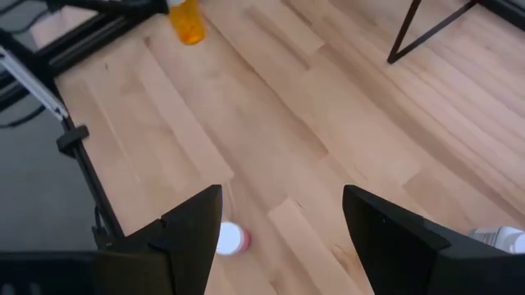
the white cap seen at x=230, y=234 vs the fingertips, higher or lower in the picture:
Lower.
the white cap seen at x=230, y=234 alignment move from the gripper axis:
4.6 cm to the left, 15.2 cm down.
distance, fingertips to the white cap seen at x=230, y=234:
22.9 cm.
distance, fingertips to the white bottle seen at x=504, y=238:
32.2 cm.
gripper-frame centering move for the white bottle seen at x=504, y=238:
25.5 cm to the right, 13.7 cm down.
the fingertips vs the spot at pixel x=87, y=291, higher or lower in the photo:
Higher.
